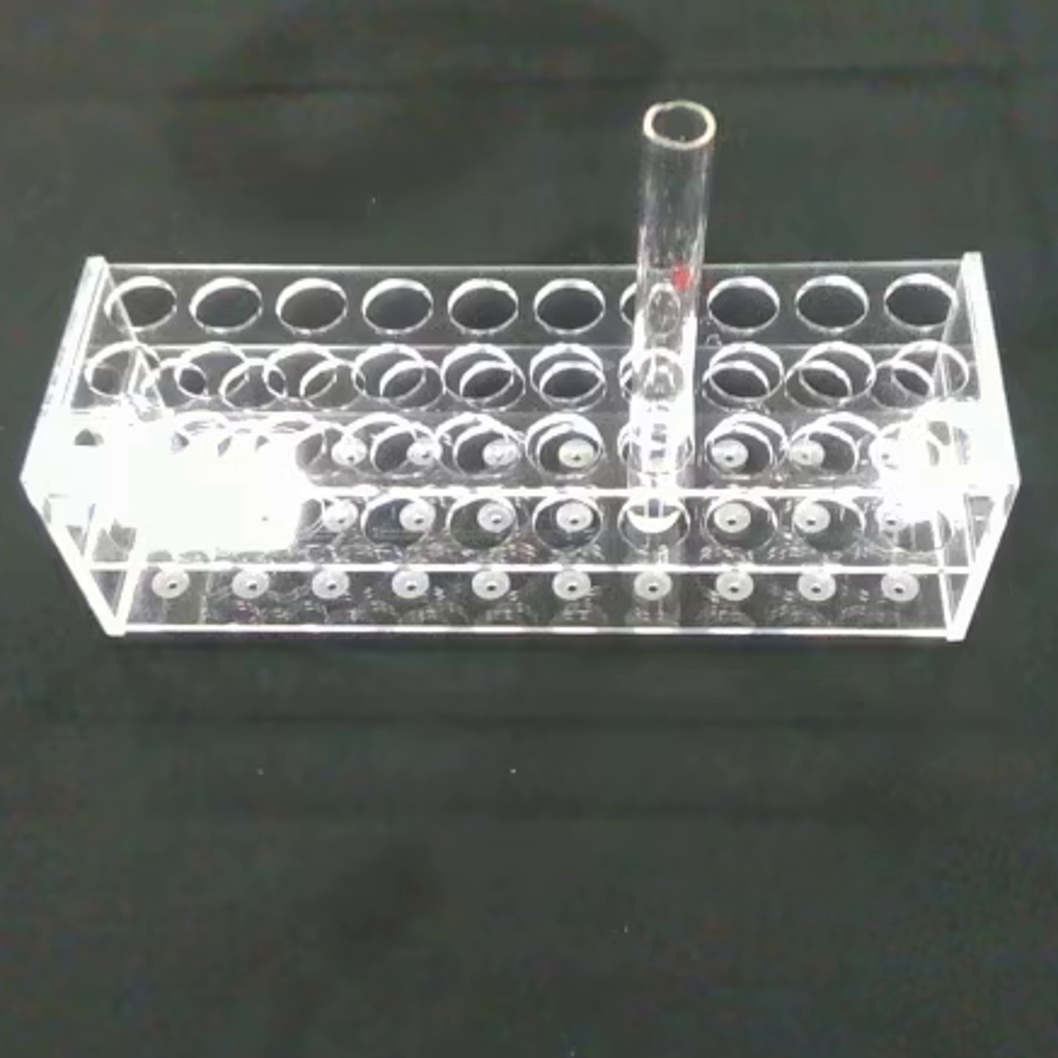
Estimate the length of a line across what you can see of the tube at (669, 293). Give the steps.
Actual size ≈ 1.5 cm
Edge pixels: (637, 292), (698, 295)
Size in pixels = sqrt((698 - 637)^2 + (295 - 292)^2) = 61 px
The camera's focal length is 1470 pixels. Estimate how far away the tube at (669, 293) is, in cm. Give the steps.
Depth = focal length * actual size / size in pixels = 1470 * 1.5 / 61 = 36.1 cm
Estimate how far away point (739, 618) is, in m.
0.43
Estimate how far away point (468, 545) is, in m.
0.41
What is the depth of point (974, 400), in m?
0.38
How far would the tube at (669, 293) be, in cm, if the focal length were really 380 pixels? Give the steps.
Depth = focal length * actual size / size in pixels = 380 * 1.5 / 61 = 9.3 cm
